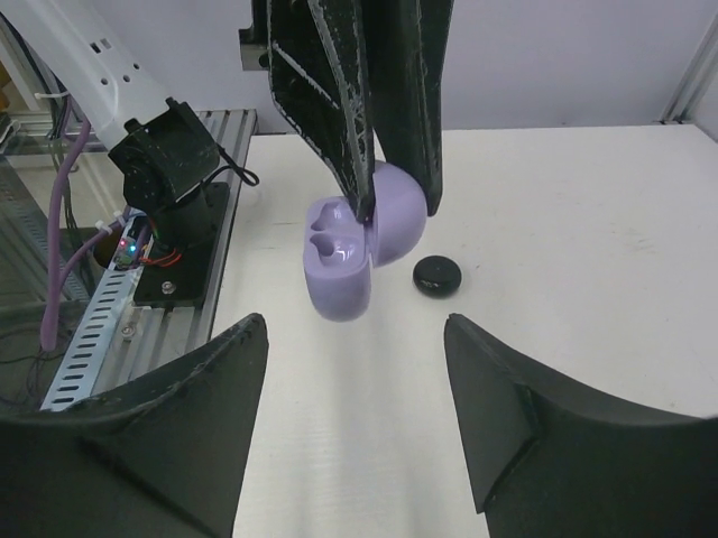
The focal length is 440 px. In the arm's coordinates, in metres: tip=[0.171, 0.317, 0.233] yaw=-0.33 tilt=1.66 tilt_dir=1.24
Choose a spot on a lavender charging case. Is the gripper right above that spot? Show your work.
Lavender charging case: pixel (340, 246)
Where the gripper would land: (356, 323)
Gap right in the image ~ -0.005 m
Gap up in the image ~ 0.012 m
Image right, in the arm's axes = (cos(yaw), sin(yaw)) = (cos(-0.33), sin(-0.33)) = (0.946, -0.324)
Image up, in the arm's axes = (-sin(yaw), cos(yaw)) = (0.324, 0.946)
Move = gap right * image right + gap up * image up = -0.005 * (0.946, -0.324) + 0.012 * (0.324, 0.946) = (-0.001, 0.013) m
New position = tip + move = (0.171, 0.317) + (-0.001, 0.013) = (0.170, 0.330) m
Distance to move = sqrt((-0.001)**2 + 0.013**2) = 0.013 m
Lined up (within 0.02 m)? 0.013 < 0.02, so yes
